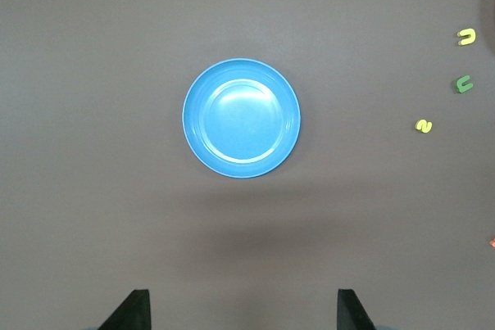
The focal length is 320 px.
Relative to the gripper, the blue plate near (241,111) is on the left.
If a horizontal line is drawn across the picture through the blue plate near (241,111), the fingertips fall below it.
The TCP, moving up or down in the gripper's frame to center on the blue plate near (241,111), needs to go 13.9 centimeters up.
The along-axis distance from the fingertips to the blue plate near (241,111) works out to 39.3 centimeters.
